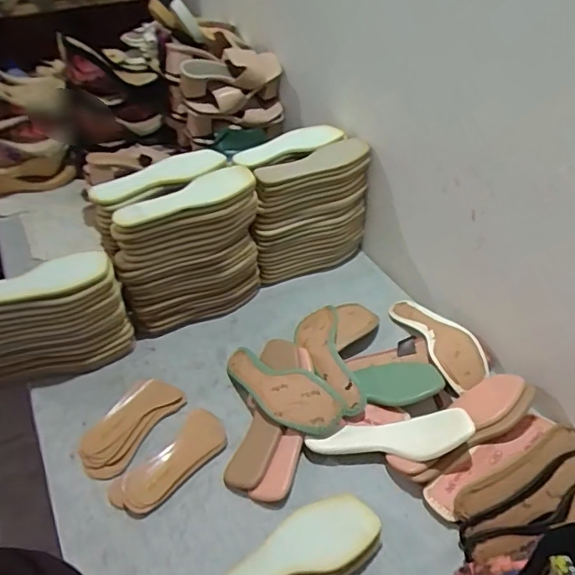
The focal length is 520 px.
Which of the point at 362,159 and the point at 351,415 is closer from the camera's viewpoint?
the point at 351,415

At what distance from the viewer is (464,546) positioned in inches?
25.69

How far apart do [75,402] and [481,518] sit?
604 millimetres

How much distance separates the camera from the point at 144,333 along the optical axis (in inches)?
35.70

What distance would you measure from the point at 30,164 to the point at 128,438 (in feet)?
2.338

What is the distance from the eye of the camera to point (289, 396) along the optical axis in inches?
30.02

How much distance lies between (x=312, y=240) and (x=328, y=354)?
0.281m

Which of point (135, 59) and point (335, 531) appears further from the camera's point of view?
point (135, 59)

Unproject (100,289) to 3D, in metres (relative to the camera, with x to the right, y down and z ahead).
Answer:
(-0.278, 0.003, 0.767)

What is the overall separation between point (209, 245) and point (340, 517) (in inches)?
18.65

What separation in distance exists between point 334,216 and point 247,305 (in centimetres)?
24.6

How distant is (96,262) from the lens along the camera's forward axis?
0.774 metres

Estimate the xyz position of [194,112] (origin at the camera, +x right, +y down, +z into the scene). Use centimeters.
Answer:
(-20.9, -39.4, 116.5)

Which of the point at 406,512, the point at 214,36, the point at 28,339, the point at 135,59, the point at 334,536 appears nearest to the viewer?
the point at 334,536

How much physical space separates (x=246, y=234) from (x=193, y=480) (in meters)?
0.427

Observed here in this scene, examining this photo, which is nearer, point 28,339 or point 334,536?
point 334,536

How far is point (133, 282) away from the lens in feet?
2.758

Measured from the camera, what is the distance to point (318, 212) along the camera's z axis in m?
1.005

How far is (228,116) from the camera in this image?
118.2 centimetres

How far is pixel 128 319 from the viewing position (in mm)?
883

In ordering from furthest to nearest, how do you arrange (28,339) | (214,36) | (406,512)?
1. (214,36)
2. (28,339)
3. (406,512)

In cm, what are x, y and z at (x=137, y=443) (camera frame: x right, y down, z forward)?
(-21.6, 22.5, 74.2)

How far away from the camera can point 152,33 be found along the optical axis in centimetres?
130.1
